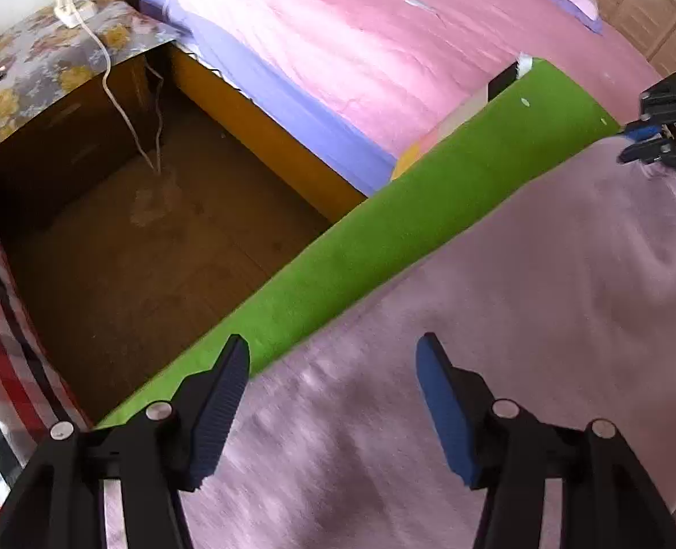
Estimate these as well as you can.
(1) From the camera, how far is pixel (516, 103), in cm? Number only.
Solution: 28.0
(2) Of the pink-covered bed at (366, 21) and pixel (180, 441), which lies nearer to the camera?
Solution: pixel (180, 441)
